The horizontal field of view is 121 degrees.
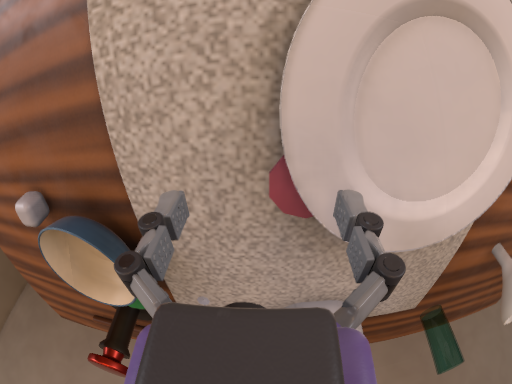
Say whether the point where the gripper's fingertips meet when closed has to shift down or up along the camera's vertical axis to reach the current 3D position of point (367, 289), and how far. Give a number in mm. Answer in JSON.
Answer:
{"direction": "down", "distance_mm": 28}

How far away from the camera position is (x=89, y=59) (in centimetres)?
13.5

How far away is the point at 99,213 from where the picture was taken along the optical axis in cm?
22.1

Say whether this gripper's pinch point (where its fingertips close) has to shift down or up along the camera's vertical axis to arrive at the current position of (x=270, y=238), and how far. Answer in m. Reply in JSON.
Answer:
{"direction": "down", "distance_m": 0.037}

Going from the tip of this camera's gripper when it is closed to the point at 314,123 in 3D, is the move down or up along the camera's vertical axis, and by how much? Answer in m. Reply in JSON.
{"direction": "up", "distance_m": 0.048}

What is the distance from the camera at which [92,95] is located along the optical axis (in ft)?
0.499

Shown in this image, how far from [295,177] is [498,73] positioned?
0.204 meters

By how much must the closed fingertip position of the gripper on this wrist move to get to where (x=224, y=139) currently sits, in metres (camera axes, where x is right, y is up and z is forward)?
(-0.025, 0.042, 0.036)

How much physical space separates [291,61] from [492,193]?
0.788 ft

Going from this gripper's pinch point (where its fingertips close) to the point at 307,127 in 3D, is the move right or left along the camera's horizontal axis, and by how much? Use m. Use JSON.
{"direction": "right", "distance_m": 0.029}

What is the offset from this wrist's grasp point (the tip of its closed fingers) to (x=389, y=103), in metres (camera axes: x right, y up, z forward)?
(0.089, 0.066, 0.011)

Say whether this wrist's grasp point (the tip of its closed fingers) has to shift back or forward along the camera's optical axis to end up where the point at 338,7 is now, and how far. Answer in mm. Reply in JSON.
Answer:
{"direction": "back", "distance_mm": 30}

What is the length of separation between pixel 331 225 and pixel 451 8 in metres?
0.193

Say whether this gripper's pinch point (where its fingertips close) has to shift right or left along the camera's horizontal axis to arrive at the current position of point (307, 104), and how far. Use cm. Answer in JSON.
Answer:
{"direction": "right", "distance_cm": 2.8}

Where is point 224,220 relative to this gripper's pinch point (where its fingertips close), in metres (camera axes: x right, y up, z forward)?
(-0.030, -0.019, 0.078)

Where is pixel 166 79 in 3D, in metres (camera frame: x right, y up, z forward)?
(-0.060, 0.075, 0.142)

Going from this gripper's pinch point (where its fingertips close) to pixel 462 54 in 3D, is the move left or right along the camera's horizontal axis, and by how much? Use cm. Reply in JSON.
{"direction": "right", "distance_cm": 15.1}

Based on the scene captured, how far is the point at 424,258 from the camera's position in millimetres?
241

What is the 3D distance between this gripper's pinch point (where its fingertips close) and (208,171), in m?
0.067

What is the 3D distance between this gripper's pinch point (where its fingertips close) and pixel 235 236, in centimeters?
9.8
